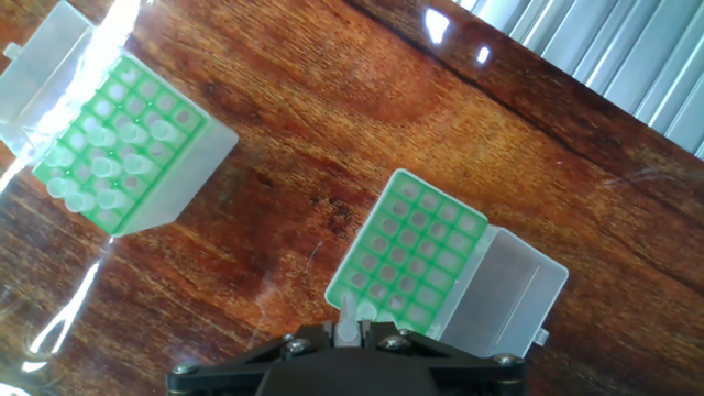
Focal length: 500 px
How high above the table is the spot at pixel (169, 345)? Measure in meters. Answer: about 0.000 m
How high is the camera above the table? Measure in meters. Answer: about 0.522 m
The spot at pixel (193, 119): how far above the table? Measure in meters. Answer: about 0.132 m
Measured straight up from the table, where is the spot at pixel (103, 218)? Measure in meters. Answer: about 0.135 m
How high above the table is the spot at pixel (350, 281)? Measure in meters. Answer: about 0.132 m
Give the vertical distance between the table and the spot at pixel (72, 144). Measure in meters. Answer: about 0.135 m
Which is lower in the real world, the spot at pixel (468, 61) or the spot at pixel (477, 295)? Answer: the spot at pixel (468, 61)
